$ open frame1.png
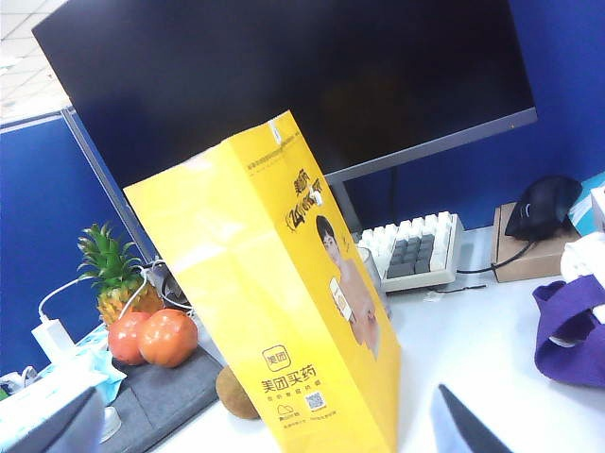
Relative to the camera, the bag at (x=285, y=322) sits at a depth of 32 cm.
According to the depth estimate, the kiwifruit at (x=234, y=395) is 45 cm from the camera.
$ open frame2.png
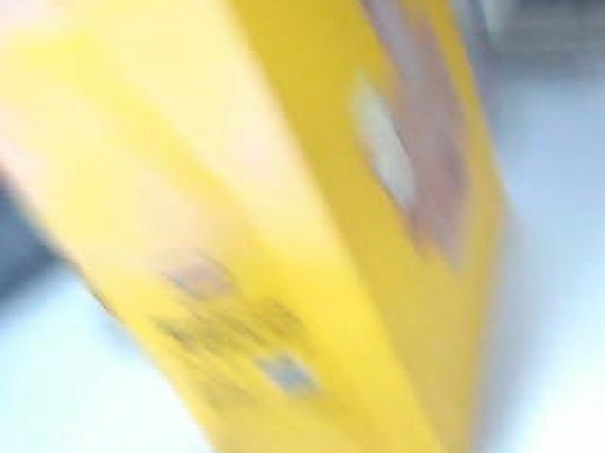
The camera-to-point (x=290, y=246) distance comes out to 23 cm.
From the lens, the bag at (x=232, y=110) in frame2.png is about 20 cm away.
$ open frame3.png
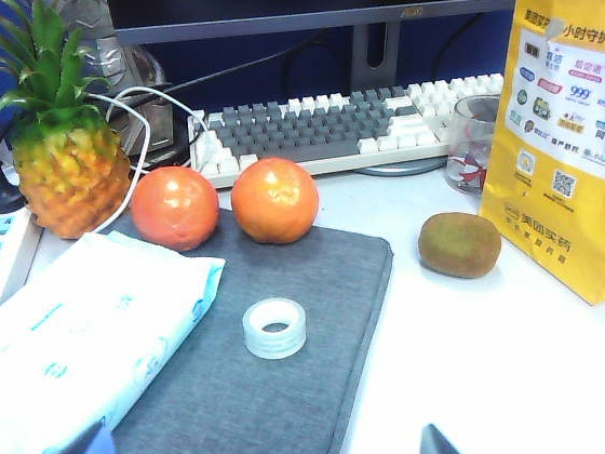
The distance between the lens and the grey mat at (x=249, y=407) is 33 cm.
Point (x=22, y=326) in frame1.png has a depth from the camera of 79 cm.
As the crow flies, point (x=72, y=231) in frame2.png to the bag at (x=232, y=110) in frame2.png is 8 cm.
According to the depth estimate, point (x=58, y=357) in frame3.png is 31 cm from the camera.
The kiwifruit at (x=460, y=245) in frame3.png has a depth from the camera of 42 cm.
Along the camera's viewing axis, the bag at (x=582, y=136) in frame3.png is 37 cm out.
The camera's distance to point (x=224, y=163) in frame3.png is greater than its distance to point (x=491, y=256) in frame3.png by 15 cm.
